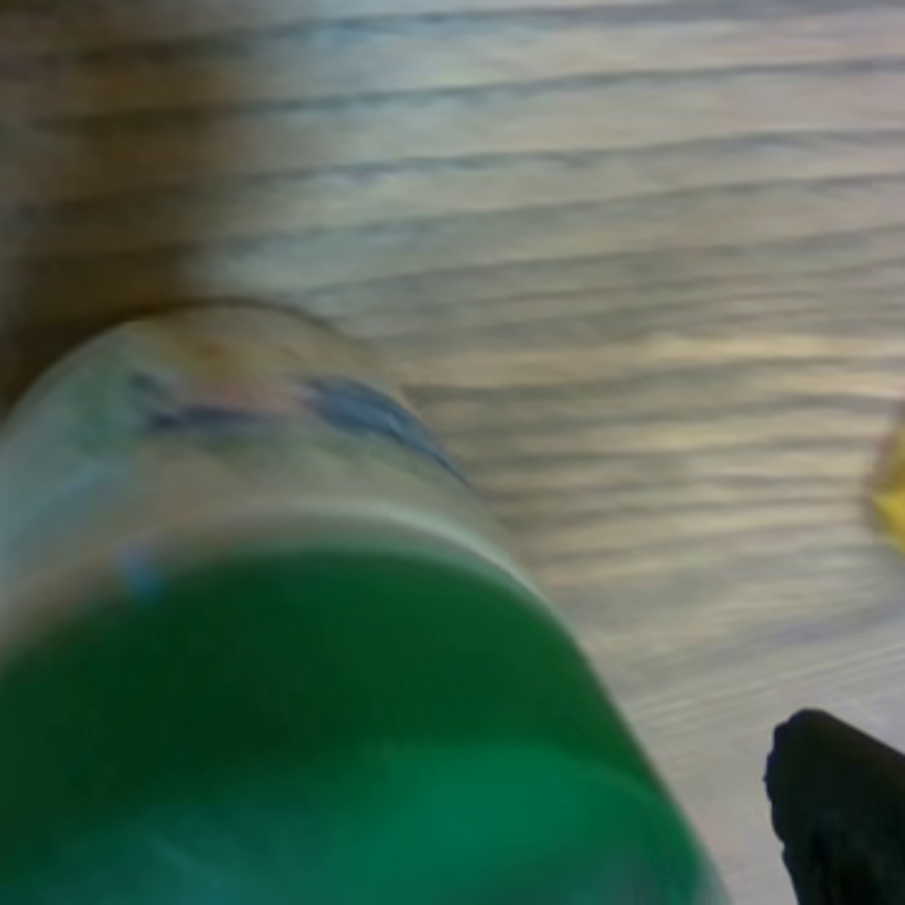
What planar move lines the claw up with the green-lidded jar at (270, 707), no forward motion? -> Left: 0.7 cm / up: 3.3 cm.
